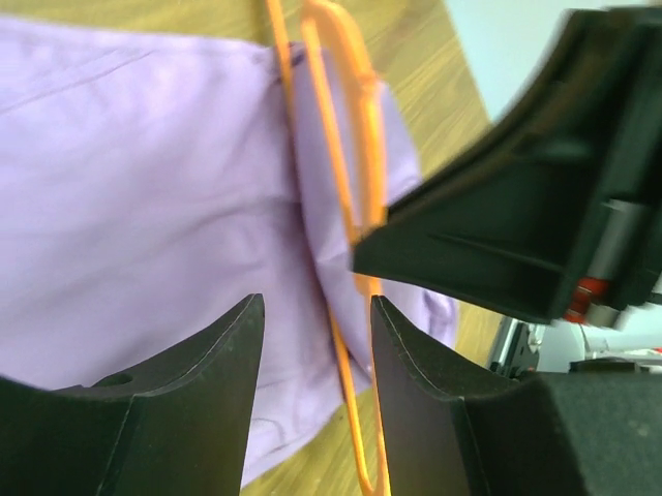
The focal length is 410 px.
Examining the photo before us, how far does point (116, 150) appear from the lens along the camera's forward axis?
7.16 inches

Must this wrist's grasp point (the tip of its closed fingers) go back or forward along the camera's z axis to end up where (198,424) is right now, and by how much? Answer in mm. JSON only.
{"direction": "back", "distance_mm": 71}

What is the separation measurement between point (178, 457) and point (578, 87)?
13.7cm

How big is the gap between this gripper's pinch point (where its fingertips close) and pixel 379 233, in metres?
0.039

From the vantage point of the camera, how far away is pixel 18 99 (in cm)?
15.7

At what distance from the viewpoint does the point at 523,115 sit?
0.148 m

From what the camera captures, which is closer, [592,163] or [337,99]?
[592,163]

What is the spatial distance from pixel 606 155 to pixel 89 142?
0.195 metres

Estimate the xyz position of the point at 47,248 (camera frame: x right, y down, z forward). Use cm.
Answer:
(-11.3, -0.2, 15.8)

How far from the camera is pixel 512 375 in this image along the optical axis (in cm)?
49.7

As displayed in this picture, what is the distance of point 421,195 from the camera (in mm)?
168

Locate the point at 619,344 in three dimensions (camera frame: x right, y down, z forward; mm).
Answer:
(545, 175, 764)

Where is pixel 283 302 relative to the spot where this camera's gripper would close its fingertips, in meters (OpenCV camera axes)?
(-0.023, 0.010, 0.090)

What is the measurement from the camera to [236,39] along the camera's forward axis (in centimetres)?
26.0

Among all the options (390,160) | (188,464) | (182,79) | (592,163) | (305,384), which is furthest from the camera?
(390,160)

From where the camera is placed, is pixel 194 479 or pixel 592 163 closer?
pixel 194 479

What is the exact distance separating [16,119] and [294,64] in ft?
0.529

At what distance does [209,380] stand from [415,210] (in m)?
0.101

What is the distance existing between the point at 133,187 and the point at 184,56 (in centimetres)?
8.3

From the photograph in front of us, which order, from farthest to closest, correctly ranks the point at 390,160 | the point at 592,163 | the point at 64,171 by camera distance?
the point at 390,160
the point at 64,171
the point at 592,163

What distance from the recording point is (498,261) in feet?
0.501

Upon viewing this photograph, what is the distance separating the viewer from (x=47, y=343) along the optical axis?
0.508 ft

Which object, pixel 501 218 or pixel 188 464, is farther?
pixel 501 218

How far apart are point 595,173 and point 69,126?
0.655 ft

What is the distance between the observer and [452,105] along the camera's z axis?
0.485 metres

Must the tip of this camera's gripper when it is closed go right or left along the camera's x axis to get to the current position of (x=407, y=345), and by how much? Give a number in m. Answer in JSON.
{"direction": "right", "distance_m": 0.023}

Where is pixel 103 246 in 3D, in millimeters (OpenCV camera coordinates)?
(-100, -3, 174)
